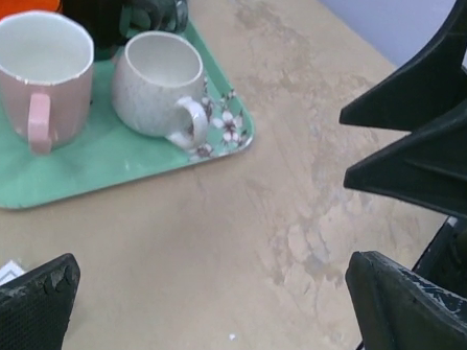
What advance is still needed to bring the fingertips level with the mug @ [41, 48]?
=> Close to 0.277 meters.
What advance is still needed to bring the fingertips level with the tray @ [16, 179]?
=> Close to 0.208 meters.
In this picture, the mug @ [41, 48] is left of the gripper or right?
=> left
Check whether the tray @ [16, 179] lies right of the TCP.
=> No.
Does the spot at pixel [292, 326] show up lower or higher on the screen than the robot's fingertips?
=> The spot at pixel [292, 326] is lower in the image.
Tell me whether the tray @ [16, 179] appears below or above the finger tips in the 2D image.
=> In the 2D image, the tray @ [16, 179] is above the finger tips.
